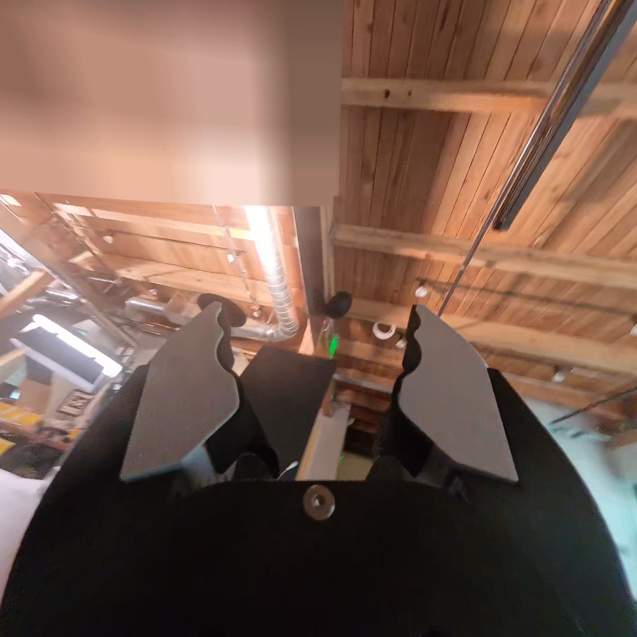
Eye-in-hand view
measured depth of the point at (374, 173) (centimeters): 248
estimated depth of the point at (616, 346) (centimeters): 328
the point at (543, 210) depth estimate (centimeters): 234
farther of the point at (557, 263) and the point at (545, 334): point at (545, 334)
